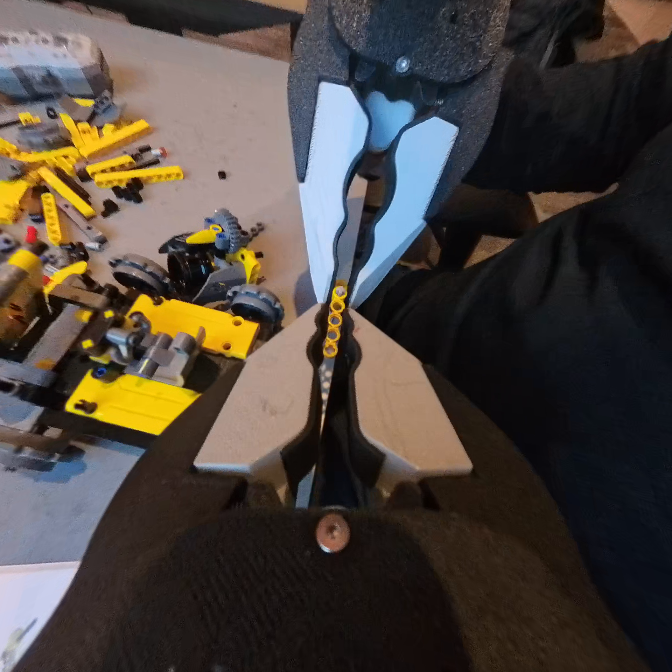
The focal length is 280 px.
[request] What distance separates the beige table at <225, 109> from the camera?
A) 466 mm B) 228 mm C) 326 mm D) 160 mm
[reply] C)
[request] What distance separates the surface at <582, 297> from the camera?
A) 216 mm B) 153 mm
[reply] B)
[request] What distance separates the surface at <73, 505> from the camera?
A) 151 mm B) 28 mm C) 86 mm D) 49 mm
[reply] A)
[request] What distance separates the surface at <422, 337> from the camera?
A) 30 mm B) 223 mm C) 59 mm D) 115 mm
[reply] B)
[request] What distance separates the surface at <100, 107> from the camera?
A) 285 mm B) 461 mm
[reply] A)
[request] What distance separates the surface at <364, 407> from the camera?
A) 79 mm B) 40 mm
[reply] A)
